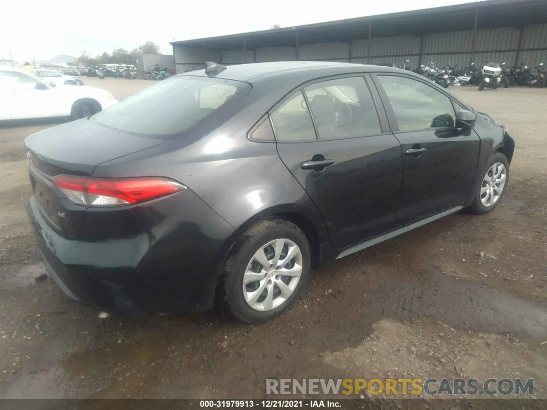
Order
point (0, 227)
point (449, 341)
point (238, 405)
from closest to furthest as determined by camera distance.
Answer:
point (238, 405), point (449, 341), point (0, 227)

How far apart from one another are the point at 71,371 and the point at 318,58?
1511 inches

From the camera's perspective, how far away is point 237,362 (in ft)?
7.39

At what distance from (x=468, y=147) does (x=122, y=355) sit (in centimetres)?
329

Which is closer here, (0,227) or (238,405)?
(238,405)

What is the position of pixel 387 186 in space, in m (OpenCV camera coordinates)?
(0.87, -0.14, 2.97)

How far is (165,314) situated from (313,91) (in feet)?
5.72

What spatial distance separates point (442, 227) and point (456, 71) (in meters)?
25.1

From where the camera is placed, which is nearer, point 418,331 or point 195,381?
point 195,381

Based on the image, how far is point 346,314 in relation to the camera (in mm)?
2672

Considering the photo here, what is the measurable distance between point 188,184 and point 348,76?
5.24 feet

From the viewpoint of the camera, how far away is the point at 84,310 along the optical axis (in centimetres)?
270

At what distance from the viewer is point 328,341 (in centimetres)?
241

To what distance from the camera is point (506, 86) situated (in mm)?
21031

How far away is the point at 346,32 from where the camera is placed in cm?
2964

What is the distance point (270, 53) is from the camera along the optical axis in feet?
134

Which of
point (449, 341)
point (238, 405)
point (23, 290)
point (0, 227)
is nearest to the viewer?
point (238, 405)

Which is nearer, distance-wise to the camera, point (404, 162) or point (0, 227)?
point (404, 162)

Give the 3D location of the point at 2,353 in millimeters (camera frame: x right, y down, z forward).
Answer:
(-1598, 878, 2305)

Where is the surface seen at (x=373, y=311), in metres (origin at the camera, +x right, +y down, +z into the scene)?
(0.69, 0.74, 2.70)

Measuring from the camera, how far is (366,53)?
110 feet

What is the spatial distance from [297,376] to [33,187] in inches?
80.2

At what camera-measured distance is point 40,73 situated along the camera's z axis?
17.4 m
